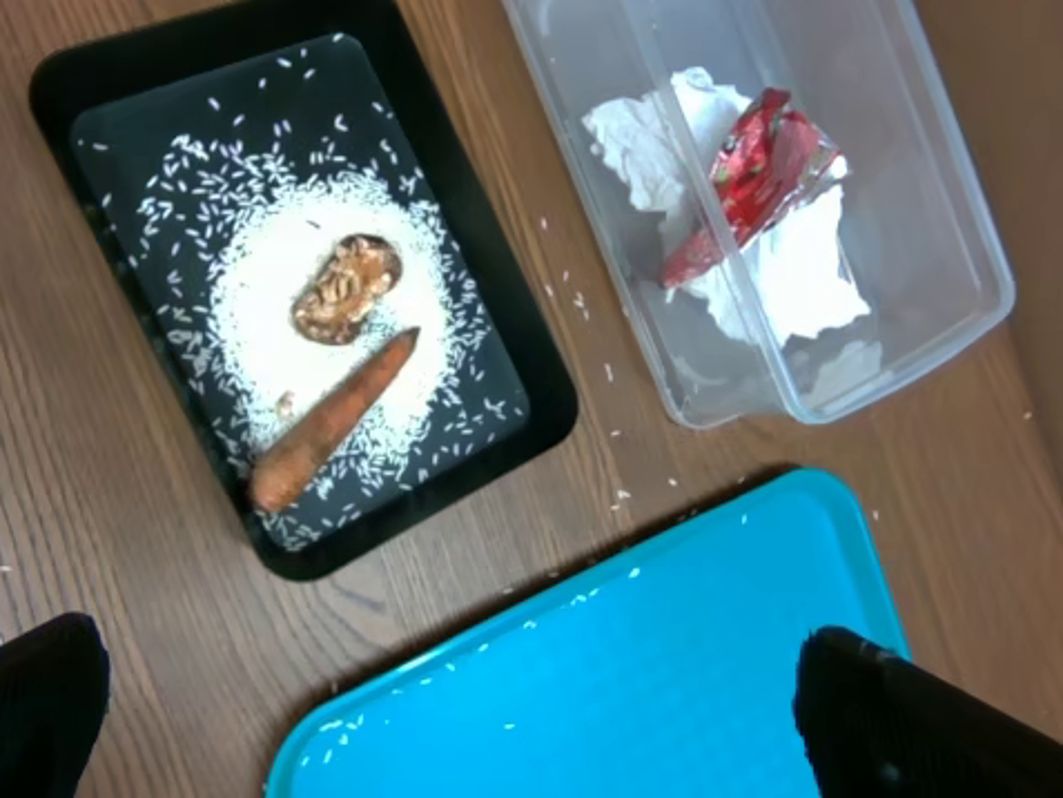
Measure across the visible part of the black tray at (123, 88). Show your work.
Actual size ≈ 18.8 cm
Edge pixels: (147, 335), (474, 172)
Apparent size = √((474 - 147)² + (335 - 172)²) = 365 px
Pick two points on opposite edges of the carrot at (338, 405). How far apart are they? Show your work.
Actual size ≈ 11.3 cm
Edge pixels: (256, 506), (395, 337)
Apparent size = √((395 - 256)² + (506 - 337)²) = 219 px
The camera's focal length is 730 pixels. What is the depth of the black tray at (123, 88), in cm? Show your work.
Distance from the camera = focal length · actual size / apparent size = 730 · 18.8 / 365 = 37.6 cm
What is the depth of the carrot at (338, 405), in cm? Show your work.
Distance from the camera = focal length · actual size / apparent size = 730 · 11.3 / 219 = 37.7 cm
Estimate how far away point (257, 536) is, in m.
0.359
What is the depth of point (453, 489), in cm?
40.4
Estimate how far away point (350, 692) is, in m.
0.369
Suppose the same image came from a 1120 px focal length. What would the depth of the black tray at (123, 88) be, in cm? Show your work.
Distance from the camera = focal length · actual size / apparent size = 1120 · 18.8 / 365 = 57.7 cm
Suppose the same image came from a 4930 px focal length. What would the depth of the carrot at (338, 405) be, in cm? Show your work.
Distance from the camera = focal length · actual size / apparent size = 4930 · 11.3 / 219 = 254.4 cm
